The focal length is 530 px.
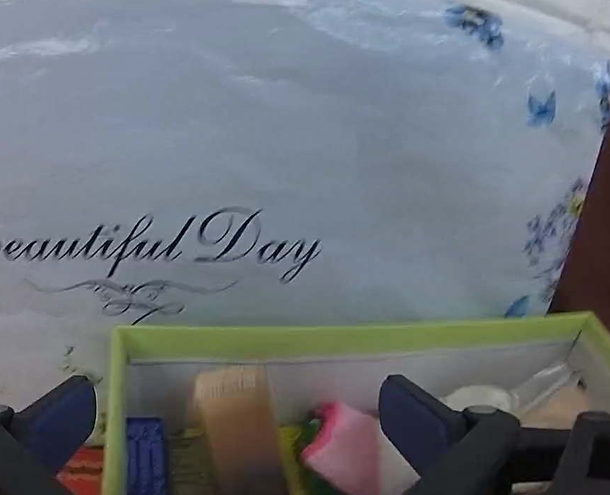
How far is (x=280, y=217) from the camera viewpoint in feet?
0.743

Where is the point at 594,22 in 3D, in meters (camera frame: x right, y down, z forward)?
(0.163, -0.122, 0.238)

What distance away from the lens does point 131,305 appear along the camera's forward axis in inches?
9.17

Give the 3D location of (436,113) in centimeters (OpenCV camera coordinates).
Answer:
(5.8, -5.8, 21.9)

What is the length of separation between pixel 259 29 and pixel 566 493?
0.591ft

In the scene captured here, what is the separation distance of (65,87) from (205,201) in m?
0.075

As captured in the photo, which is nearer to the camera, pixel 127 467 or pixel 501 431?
pixel 501 431

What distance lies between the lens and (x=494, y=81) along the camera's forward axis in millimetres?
218

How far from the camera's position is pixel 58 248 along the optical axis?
0.691 feet

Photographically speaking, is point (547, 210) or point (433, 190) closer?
point (433, 190)

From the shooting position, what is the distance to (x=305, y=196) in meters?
0.224

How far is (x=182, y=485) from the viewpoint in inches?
8.30

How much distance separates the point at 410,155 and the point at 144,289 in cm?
13.3

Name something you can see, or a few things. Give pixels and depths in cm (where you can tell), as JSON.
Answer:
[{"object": "plastic-wrapped floral pillow", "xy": [139, 173], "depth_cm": 20.3}, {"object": "green-rimmed box", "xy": [315, 335], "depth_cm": 24.7}, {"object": "tan tube", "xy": [245, 441]}, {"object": "pink block", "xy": [340, 444], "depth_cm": 24.2}]

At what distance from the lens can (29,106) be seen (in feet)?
0.588

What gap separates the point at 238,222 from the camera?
0.732ft

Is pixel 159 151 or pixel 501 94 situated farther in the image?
pixel 501 94

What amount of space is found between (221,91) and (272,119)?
0.024 meters
